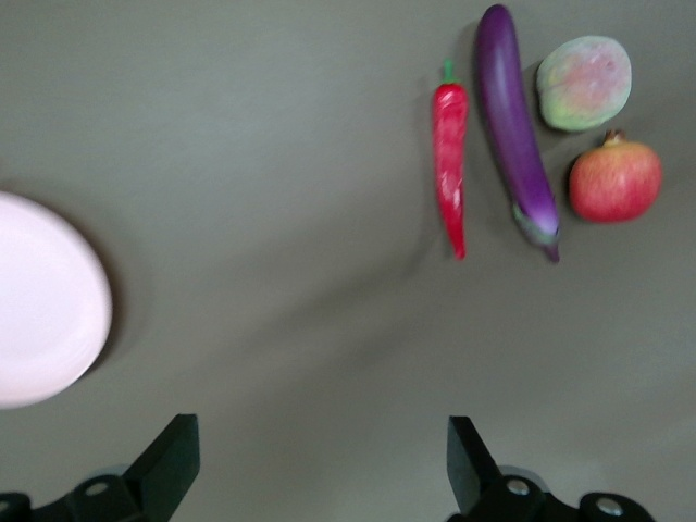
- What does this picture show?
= A gripper's two black fingers are over a grey surface holding a pale pink plate and a group of fruits and vegetables.
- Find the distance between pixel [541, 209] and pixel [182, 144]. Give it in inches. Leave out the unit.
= 13.7
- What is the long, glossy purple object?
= An eggplant
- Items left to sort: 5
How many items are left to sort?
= 5 items
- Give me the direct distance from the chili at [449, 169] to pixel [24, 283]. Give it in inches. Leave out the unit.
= 16.3
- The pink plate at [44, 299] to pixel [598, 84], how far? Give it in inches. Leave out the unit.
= 21.2
